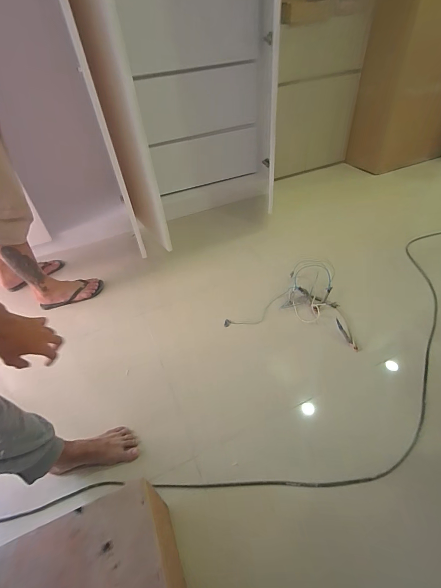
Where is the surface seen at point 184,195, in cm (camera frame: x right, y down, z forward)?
(-21.5, -59.0, 175.4)

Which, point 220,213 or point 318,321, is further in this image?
point 220,213

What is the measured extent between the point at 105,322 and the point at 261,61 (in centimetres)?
148.1

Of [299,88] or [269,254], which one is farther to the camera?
[299,88]

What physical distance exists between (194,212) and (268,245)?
52.9 cm

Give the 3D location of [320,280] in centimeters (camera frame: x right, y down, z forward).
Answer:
(40.0, -5.6, 117.1)

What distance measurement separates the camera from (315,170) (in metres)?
2.02

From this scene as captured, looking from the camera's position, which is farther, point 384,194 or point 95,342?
point 384,194

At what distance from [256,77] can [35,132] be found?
1112mm

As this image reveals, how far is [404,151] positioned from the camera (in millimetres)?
2011

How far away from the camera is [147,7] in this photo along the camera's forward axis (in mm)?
1254

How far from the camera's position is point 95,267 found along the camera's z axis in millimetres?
1439

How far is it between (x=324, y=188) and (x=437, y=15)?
0.97 meters

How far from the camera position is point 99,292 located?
50.61 inches

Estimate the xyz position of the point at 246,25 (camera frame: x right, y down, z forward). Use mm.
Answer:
(122, -1259, 1368)

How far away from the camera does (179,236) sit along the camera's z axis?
1.57 m

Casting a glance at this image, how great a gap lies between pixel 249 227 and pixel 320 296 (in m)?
0.65

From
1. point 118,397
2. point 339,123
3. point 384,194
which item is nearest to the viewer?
point 118,397

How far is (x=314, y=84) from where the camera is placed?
5.920 ft

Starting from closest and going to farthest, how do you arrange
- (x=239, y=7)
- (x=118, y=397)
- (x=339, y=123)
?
1. (x=118, y=397)
2. (x=239, y=7)
3. (x=339, y=123)

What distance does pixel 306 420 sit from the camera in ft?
2.78

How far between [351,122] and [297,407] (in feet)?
6.67

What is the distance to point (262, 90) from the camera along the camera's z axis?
1.56m
